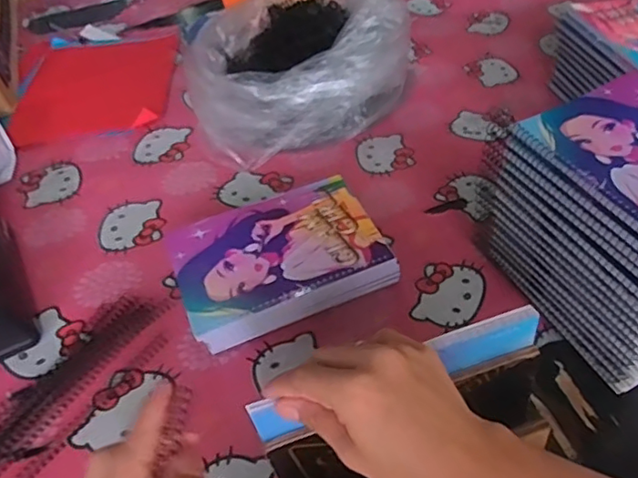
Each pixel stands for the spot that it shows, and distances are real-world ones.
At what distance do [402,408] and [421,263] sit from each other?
0.326 m

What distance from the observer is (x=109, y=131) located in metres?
0.886

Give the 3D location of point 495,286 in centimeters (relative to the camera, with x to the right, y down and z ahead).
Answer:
(18.6, 5.0, 58.7)

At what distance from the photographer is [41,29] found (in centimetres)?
116.4

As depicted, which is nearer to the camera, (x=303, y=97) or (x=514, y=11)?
(x=303, y=97)

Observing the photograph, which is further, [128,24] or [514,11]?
[128,24]

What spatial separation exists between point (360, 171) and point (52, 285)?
369 mm

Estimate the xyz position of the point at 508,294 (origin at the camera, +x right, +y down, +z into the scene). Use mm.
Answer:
(196, 58, 574)

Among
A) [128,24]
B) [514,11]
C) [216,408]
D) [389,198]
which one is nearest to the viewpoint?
[216,408]

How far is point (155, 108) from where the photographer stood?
0.904 m

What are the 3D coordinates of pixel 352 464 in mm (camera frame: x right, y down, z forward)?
(20, 127, 327)

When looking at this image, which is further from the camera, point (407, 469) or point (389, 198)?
point (389, 198)

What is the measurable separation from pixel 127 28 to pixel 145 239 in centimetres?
58.2

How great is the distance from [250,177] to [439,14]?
51.6 cm

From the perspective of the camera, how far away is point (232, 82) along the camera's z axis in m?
0.729

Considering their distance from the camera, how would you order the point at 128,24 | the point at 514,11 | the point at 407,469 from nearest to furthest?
the point at 407,469, the point at 514,11, the point at 128,24

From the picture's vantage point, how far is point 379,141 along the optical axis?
2.579ft

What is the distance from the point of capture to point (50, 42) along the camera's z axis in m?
1.106

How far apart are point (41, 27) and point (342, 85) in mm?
721

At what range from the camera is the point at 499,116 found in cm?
78.6

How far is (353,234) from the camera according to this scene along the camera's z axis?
598mm

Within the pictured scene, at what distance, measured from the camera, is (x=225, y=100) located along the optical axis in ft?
2.435

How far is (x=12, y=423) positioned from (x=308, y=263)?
0.295 m
